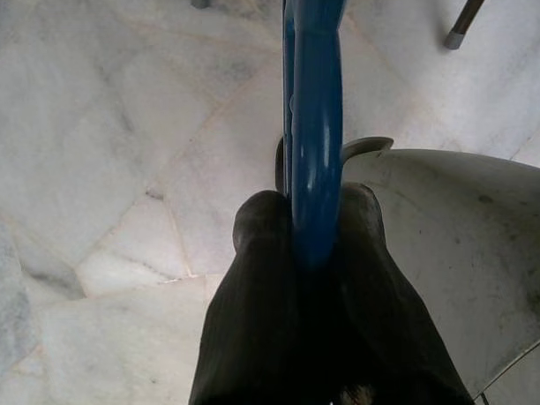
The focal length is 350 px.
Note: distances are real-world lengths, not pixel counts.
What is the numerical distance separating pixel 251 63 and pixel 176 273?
1.194 feet

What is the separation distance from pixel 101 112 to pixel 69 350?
44.2 centimetres

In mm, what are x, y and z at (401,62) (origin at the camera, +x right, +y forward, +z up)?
(204, 549, 218)

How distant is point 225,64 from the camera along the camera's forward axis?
548 mm

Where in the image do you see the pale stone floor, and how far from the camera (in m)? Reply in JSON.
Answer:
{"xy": [106, 138], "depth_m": 0.576}

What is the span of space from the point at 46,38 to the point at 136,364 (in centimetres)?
57.6

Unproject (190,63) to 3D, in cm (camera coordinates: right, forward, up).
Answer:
(-12.3, 55.0, 21.5)

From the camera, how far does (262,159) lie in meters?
0.572

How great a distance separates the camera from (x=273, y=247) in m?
0.066

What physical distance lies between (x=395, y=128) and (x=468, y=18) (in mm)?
182

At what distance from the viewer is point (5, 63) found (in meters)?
0.559

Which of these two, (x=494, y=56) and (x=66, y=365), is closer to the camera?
(x=494, y=56)

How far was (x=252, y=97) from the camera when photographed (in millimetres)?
555

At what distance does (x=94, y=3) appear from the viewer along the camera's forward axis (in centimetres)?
54.0

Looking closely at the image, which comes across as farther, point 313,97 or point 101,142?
point 101,142

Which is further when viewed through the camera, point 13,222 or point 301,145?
point 13,222

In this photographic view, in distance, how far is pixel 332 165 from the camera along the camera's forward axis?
0.062 meters

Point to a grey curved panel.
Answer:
(458,252)

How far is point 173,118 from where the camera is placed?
1.856 feet
